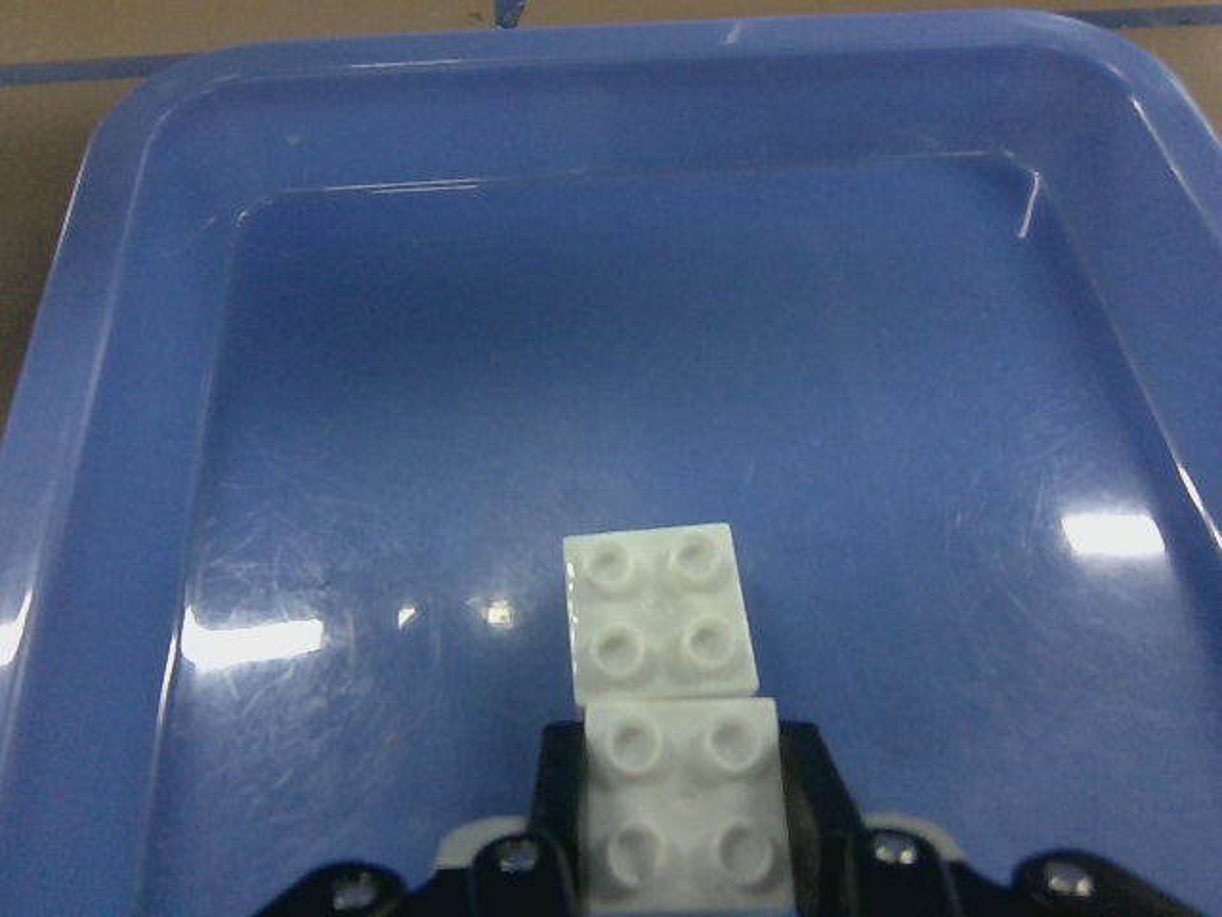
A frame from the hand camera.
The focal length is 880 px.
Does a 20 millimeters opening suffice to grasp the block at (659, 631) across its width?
No.
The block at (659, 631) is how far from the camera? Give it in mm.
Roughly 156 millimeters from the viewpoint.
